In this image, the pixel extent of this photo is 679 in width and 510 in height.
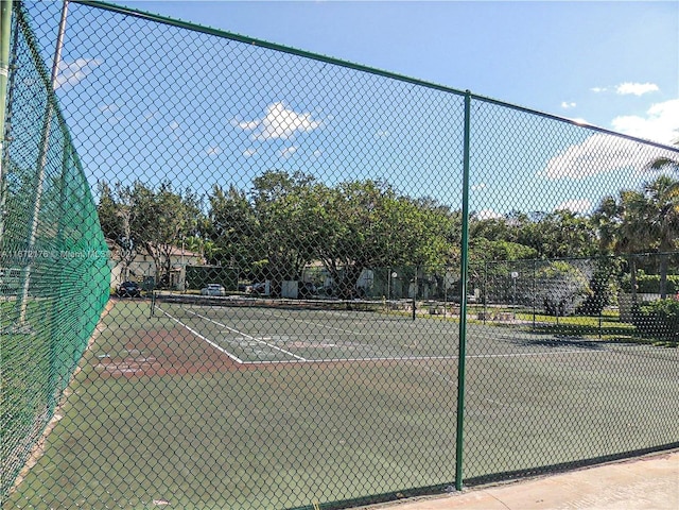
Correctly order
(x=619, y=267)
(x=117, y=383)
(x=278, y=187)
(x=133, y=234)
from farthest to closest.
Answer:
(x=117, y=383)
(x=619, y=267)
(x=133, y=234)
(x=278, y=187)

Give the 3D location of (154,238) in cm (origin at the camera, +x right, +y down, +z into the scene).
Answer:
(-158, -14, 431)

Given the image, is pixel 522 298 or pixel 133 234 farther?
pixel 522 298

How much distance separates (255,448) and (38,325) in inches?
91.2

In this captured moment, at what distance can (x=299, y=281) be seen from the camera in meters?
4.96

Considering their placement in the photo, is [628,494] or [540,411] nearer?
[628,494]

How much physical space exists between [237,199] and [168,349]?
32.5 ft

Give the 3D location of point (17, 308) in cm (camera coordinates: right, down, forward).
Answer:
(-198, 33, 309)

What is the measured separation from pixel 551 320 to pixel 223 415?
8.88 m

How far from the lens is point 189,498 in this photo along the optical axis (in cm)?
376

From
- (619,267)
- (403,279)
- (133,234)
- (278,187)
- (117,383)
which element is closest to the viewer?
(278,187)

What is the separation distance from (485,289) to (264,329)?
7.76 meters

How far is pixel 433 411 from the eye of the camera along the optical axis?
6715 mm

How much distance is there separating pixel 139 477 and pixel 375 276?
5.39m

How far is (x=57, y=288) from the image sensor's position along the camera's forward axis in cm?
449

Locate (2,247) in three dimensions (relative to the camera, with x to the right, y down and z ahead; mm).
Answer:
(-1683, -40, 2518)

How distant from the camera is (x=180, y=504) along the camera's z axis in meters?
3.67

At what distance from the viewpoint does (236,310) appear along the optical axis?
661cm

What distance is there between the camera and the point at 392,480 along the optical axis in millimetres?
4191

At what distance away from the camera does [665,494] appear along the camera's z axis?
12.6 feet

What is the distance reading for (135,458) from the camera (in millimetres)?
4660

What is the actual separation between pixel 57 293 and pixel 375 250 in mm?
3723
